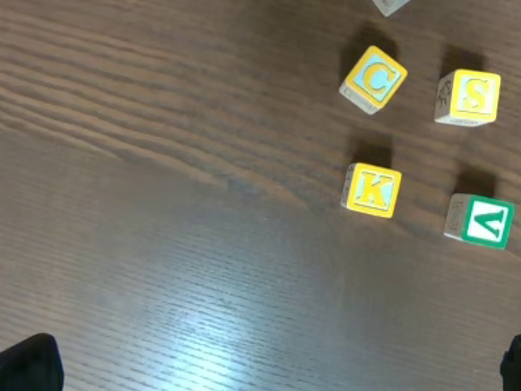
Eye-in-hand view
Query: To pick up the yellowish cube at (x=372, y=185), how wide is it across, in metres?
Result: approximately 0.034 m
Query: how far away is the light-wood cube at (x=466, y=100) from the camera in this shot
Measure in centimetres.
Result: approximately 28.3 cm
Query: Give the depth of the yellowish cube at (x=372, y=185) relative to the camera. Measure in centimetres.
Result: approximately 28.5 cm
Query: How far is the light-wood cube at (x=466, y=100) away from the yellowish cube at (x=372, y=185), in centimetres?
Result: approximately 8.0 cm
